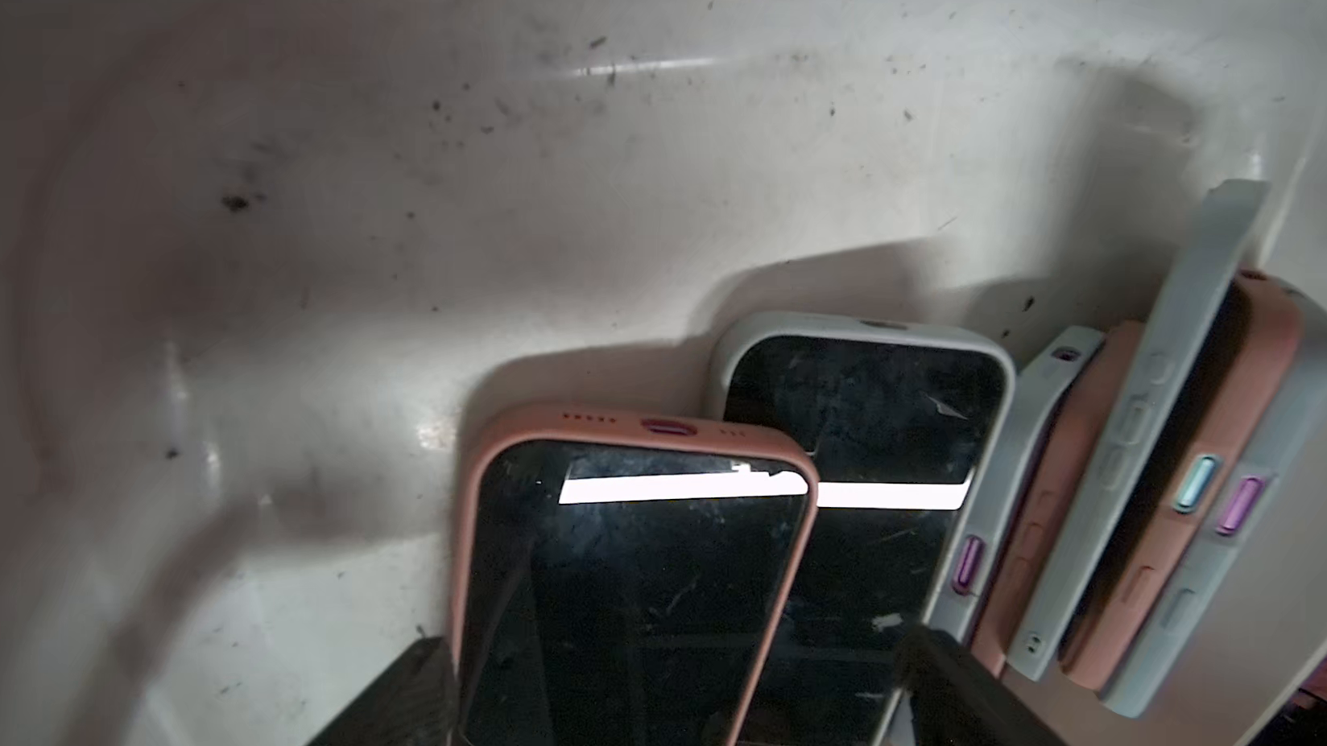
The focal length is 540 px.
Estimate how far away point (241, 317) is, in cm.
8.2
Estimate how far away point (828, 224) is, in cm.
12.1
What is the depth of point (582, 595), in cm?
11.7
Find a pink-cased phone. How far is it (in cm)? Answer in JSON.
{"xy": [1275, 325], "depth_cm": 14.8}
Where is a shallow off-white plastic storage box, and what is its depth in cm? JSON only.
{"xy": [367, 158], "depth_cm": 8.1}
